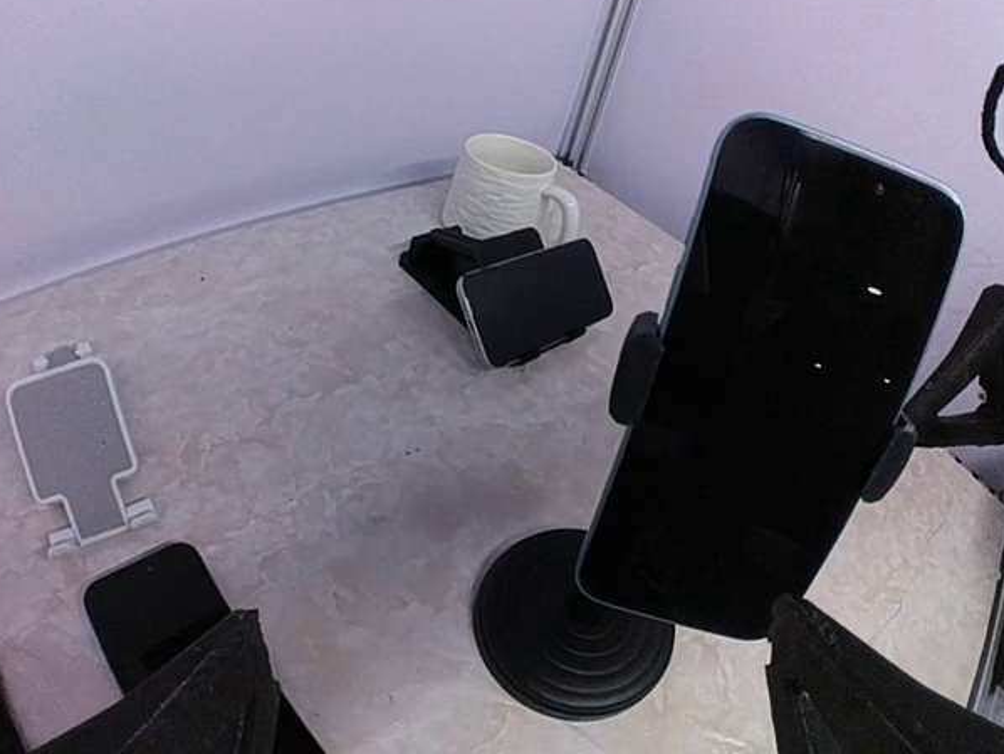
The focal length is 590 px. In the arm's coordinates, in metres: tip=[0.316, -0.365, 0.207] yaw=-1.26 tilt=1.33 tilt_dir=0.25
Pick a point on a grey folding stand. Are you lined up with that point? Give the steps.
Grey folding stand: at (79, 444)
Where the gripper would land, going straight down: below the image
Offset right in the image ≈ -0.203 m
Offset up in the image ≈ 0.128 m
Image right, in the arm's axes = (cos(yaw), sin(yaw)) = (cos(-1.26), sin(-1.26)) = (0.306, -0.952)
Image up, in the arm's axes = (-sin(yaw), cos(yaw)) = (0.952, 0.306)
Move = offset right × image right + offset up × image up = -0.203 × (0.306, -0.952) + 0.128 × (0.952, 0.306) = (0.060, 0.232) m
Goal = tip + move = (0.316, -0.365) + (0.060, 0.232) = (0.376, -0.133) m
Distance to move = √(0.060² + 0.232²) = 0.240 m
Lined up (within 0.02 m)? 0.240 ≥ 0.02, so no
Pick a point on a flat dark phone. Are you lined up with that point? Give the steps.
Flat dark phone: at (148, 612)
Where the gripper would land, going straight down: below the image
Offset right in the image ≈ -0.141 m
Offset up in the image ≈ 0.060 m
Image right, in the arm's axes = (cos(yaw), sin(yaw)) = (cos(-1.26), sin(-1.26)) = (0.306, -0.952)
Image up, in the arm's axes = (-sin(yaw), cos(yaw)) = (0.952, 0.306)
Move = offset right × image right + offset up × image up = -0.141 × (0.306, -0.952) + 0.060 × (0.952, 0.306) = (0.014, 0.153) m
Goal = tip + move = (0.316, -0.365) + (0.014, 0.153) = (0.330, -0.212) m
Distance to move = √(0.014² + 0.153²) = 0.154 m
Lined up (within 0.02 m)? 0.154 ≥ 0.02, so no
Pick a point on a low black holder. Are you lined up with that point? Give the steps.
Low black holder: at (449, 252)
Where the gripper would land, going straight down: below the image
Offset right in the image ≈ -0.014 m
Offset up in the image ≈ 0.397 m
Image right, in the arm's axes = (cos(yaw), sin(yaw)) = (cos(-1.26), sin(-1.26)) = (0.306, -0.952)
Image up, in the arm's axes = (-sin(yaw), cos(yaw)) = (0.952, 0.306)
Move = offset right × image right + offset up × image up = -0.014 × (0.306, -0.952) + 0.397 × (0.952, 0.306) = (0.374, 0.135) m
Goal = tip + move = (0.316, -0.365) + (0.374, 0.135) = (0.690, -0.230) m
Distance to move = √(0.374² + 0.135²) = 0.398 m
Lined up (within 0.02 m)? 0.398 ≥ 0.02, so no
